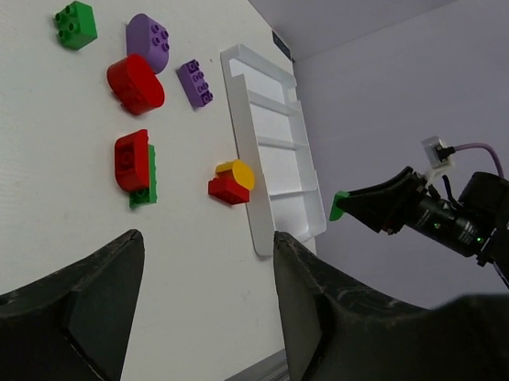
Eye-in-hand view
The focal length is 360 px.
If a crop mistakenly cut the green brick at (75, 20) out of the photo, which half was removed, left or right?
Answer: Left.
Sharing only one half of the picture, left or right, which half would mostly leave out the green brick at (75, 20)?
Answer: Right.
